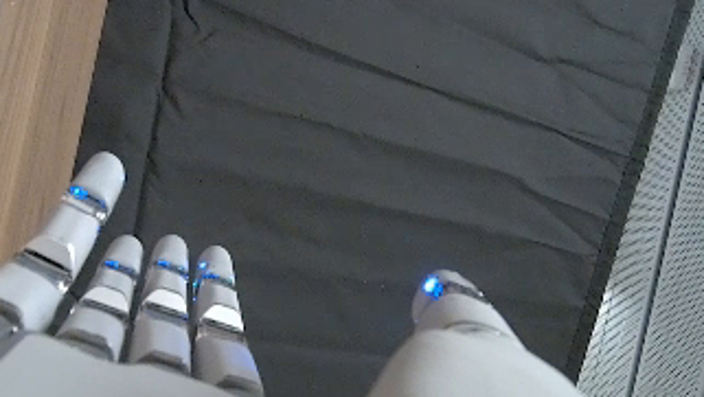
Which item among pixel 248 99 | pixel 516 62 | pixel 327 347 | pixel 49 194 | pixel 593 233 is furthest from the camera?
pixel 593 233

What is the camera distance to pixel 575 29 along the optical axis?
85.0cm

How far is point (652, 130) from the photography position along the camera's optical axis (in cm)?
91.7

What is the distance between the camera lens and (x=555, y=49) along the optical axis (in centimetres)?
83.9

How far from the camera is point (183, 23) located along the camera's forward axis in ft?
1.932

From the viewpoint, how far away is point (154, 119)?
1.884ft

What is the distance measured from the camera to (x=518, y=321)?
2.785ft

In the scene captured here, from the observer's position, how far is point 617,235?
35.78 inches

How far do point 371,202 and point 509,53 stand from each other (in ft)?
0.974

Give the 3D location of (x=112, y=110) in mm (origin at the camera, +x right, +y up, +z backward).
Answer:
(-288, 98, -548)

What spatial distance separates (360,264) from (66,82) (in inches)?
17.98

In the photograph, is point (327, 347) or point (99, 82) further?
point (327, 347)

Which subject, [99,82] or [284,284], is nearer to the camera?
[99,82]

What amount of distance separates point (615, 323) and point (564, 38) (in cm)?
113.9

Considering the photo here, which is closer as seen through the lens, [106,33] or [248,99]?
[106,33]

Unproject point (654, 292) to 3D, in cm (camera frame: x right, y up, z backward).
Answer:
(85.8, -26.7, -162.0)

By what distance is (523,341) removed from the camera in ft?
2.815

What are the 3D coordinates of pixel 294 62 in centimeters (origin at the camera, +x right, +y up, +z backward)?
(-8.2, 16.5, -66.1)

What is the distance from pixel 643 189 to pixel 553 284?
102.7 centimetres

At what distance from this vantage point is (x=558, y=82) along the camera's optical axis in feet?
2.767

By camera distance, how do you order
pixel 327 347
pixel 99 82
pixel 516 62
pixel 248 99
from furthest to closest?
1. pixel 516 62
2. pixel 327 347
3. pixel 248 99
4. pixel 99 82

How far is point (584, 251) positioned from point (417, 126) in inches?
14.17

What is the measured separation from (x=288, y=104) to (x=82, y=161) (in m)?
0.273
